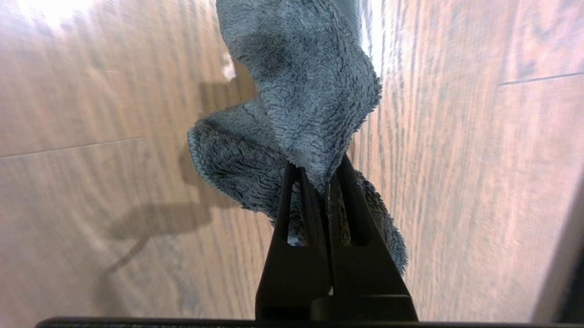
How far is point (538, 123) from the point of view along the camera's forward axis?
24.5 centimetres

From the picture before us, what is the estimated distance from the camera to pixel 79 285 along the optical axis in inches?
9.36

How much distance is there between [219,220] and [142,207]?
57 mm

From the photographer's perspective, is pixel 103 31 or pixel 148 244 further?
pixel 148 244

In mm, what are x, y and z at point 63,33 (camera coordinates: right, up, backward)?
(-133, 74, -171)

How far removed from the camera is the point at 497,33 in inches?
8.30

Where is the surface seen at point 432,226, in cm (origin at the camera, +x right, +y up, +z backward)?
(13.0, -6.1, -26.8)

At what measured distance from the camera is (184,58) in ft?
0.61

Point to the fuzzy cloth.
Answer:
[296,91]

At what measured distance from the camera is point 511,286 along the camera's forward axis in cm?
32.0

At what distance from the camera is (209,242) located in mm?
239

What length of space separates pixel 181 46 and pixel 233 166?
0.294 feet

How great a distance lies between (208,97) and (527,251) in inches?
13.81

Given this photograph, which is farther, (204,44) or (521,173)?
(521,173)

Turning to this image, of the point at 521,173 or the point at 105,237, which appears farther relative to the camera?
the point at 521,173

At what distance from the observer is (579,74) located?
0.23 m

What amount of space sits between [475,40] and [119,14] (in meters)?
0.24

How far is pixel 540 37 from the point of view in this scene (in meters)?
0.22
